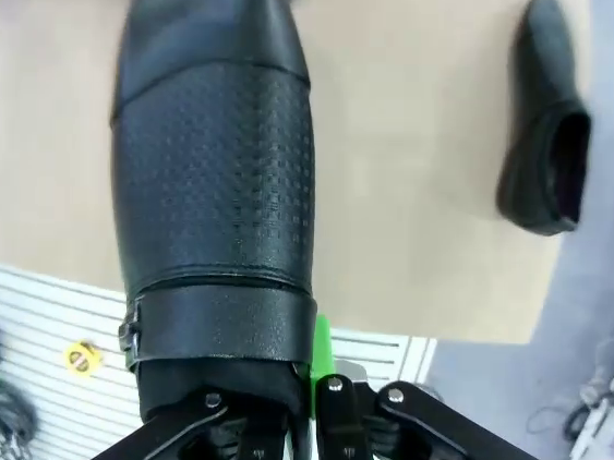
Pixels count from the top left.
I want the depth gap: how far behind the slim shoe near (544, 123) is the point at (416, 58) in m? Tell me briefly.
That's about 0.060 m.

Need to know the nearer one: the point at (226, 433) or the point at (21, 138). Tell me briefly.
The point at (226, 433) is nearer the lens.

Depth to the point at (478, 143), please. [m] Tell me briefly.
Roughly 0.387 m from the viewpoint.

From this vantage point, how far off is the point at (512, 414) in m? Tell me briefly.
I'd estimate 1.511 m.

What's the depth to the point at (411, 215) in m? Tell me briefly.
0.400 m, roughly.

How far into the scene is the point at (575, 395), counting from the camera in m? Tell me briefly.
Roughly 1.529 m.

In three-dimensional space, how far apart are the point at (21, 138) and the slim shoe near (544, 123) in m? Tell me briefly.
Just about 0.544 m.

